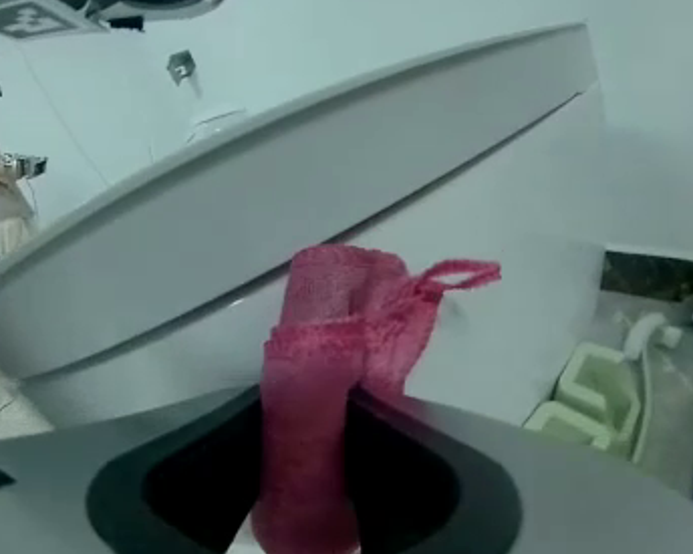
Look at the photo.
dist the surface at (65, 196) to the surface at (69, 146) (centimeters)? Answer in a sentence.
They're about 38.5 centimeters apart.
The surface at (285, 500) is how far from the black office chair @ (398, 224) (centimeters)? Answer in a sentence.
I don't see a black office chair.
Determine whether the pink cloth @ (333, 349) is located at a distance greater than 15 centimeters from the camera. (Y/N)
N
